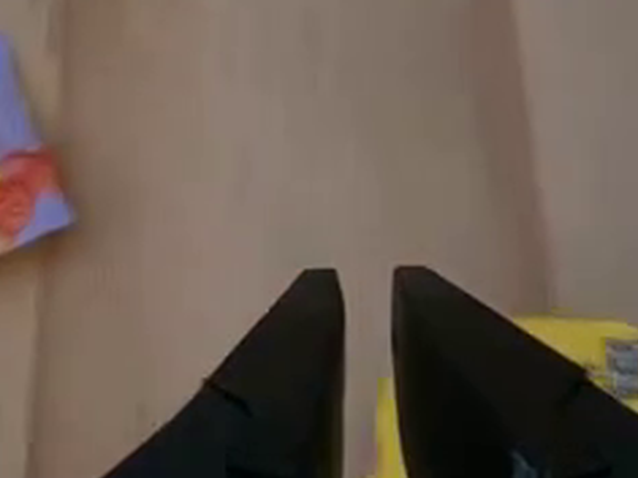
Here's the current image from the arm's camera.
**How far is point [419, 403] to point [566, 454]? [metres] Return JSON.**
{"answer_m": 0.028}

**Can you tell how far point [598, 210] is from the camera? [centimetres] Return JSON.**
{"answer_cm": 23.4}

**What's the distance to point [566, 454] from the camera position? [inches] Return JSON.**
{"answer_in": 2.6}

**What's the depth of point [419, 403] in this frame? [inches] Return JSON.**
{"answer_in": 3.6}

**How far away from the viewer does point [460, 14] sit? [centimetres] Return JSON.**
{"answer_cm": 25.4}

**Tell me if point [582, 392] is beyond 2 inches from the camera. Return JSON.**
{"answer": true}

